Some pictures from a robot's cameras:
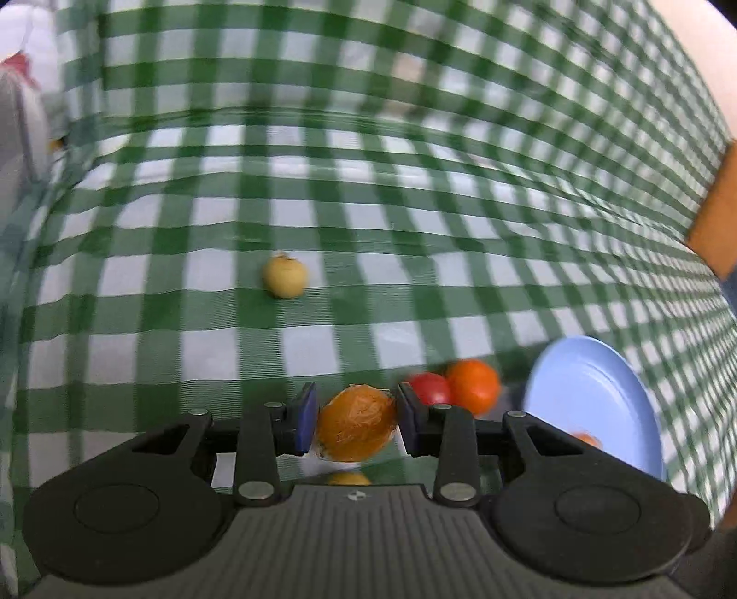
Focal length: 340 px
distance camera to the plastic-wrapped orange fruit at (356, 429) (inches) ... 5
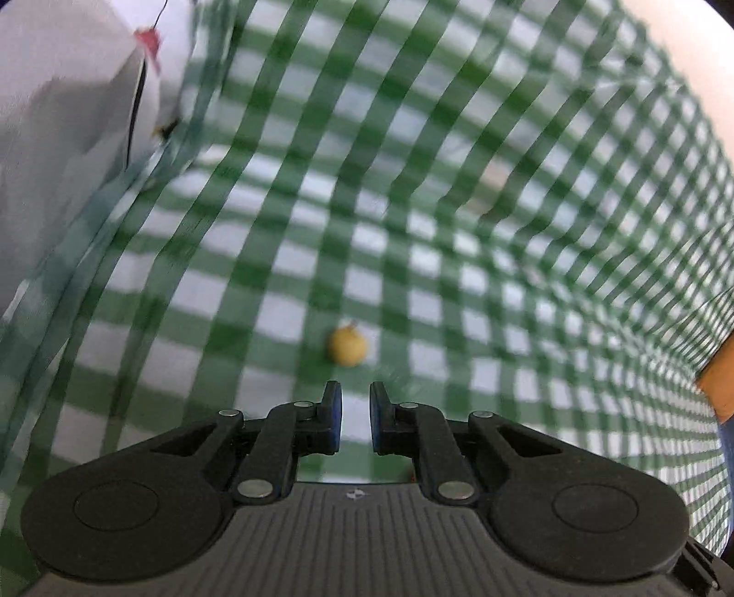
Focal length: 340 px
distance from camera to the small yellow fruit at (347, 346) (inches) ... 9
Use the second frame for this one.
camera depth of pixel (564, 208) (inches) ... 15
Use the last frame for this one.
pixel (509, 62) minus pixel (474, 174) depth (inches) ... -4
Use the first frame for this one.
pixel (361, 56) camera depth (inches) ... 11
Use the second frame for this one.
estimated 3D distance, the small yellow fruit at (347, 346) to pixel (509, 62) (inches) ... 13
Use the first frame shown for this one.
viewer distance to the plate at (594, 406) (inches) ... 10
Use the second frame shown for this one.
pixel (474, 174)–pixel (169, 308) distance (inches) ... 14
